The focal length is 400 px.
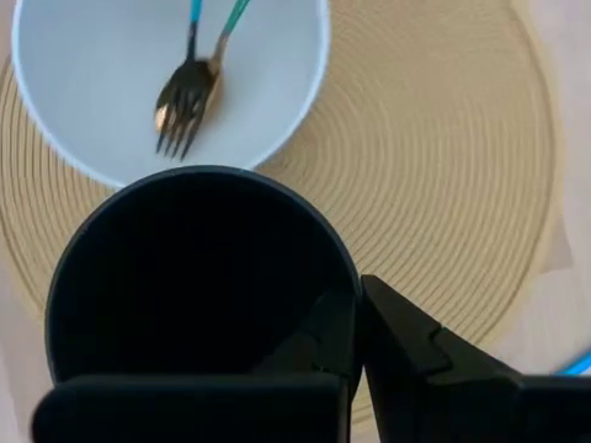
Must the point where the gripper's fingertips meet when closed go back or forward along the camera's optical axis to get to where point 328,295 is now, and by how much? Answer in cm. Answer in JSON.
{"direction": "back", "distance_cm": 1.9}

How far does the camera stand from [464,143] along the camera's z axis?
0.803 ft

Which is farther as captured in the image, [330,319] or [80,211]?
[80,211]

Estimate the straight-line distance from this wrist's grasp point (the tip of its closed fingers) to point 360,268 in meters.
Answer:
0.142

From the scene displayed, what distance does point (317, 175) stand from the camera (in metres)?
0.252

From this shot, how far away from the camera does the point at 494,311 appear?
24.0 cm

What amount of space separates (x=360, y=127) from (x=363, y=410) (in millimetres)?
177

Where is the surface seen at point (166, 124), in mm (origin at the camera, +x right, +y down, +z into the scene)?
(-76, -58, 242)

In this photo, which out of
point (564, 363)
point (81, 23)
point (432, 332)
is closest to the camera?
point (432, 332)

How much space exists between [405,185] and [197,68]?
14.3cm

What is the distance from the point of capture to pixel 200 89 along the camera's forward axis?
9.28 inches

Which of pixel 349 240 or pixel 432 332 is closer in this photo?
pixel 432 332

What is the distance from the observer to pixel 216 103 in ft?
0.820

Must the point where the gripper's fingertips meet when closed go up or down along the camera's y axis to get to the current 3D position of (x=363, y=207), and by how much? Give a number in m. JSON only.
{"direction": "up", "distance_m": 0.028}

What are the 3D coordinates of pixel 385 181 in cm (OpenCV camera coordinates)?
(5.7, -2.5, 24.8)

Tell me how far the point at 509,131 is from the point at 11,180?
12.64 inches

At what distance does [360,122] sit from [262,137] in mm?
70

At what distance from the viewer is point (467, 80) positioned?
0.245 metres

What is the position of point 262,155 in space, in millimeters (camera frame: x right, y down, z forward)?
(-15, -30, 184)

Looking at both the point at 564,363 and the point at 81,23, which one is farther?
the point at 564,363

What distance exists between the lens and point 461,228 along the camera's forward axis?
0.799 ft

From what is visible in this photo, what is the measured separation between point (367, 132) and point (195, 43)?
0.115 meters

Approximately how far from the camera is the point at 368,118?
250 millimetres

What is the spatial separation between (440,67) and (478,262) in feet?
0.411

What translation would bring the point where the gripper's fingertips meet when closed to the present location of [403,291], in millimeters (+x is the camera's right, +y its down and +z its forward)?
(52, 24, 137)

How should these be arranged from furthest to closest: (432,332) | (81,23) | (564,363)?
(564,363)
(81,23)
(432,332)

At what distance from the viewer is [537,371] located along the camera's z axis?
239 mm
